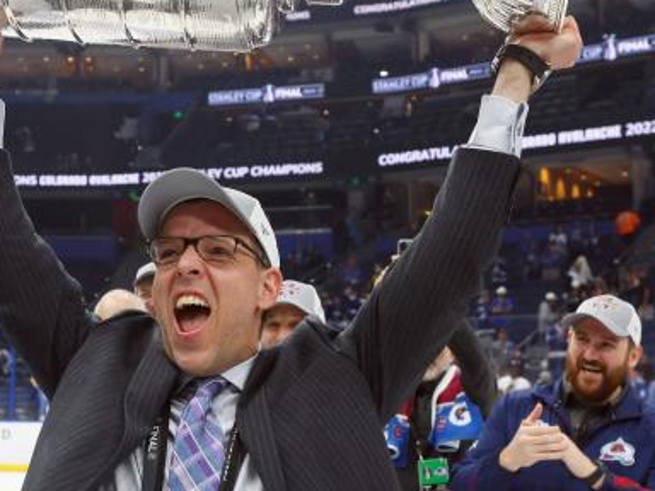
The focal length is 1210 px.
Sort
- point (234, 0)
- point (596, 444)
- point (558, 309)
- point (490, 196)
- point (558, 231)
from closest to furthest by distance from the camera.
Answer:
point (234, 0), point (490, 196), point (596, 444), point (558, 309), point (558, 231)

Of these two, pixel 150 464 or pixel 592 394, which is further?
pixel 592 394

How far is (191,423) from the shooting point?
5.84ft

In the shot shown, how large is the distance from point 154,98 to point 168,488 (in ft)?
106

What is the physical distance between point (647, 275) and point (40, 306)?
21516 mm

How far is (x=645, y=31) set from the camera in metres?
27.5

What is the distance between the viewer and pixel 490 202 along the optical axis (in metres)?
1.76

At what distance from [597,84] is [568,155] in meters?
1.86

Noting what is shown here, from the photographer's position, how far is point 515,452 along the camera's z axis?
3.17m

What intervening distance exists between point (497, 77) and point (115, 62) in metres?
35.0

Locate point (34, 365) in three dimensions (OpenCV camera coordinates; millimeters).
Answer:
(-481, 198, 1957)

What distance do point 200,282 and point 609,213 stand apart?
2582cm

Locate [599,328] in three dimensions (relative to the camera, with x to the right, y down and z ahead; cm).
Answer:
(80, 25, 365)

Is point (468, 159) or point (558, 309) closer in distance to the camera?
point (468, 159)

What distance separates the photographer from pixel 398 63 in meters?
31.1

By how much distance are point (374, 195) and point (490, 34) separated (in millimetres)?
5242

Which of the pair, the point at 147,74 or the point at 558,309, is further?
the point at 147,74

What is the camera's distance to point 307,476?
168 centimetres

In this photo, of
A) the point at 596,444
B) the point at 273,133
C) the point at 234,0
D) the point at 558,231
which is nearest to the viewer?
the point at 234,0

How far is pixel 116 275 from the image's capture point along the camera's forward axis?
29.9 m

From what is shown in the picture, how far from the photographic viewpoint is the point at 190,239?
1825mm

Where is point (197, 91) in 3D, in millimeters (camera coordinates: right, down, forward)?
(-3601, -4246, 33073)

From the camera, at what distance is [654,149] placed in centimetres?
2820
